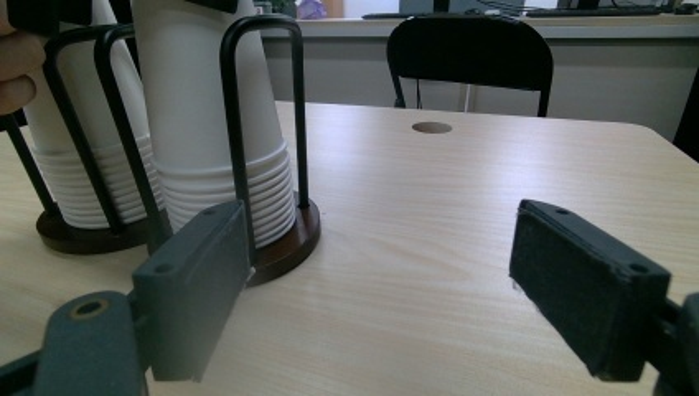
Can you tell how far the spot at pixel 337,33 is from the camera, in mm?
The camera is 1500 millimeters from the spot at pixel 337,33.
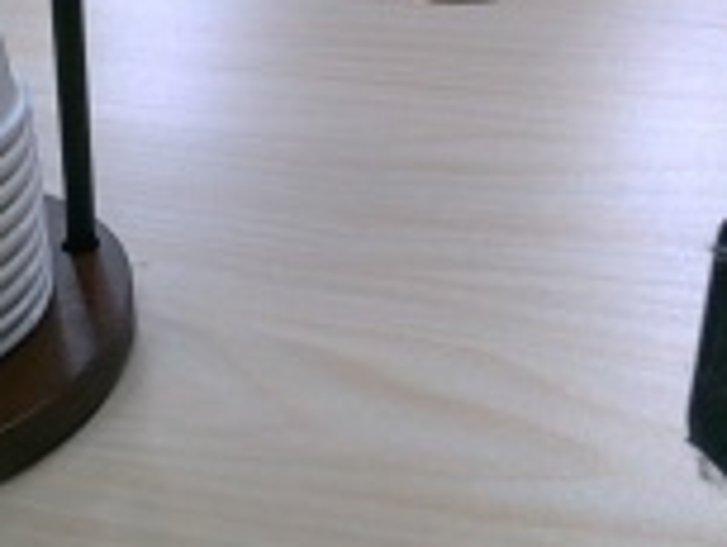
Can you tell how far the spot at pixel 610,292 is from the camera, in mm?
The camera is 244 millimeters from the spot at pixel 610,292.
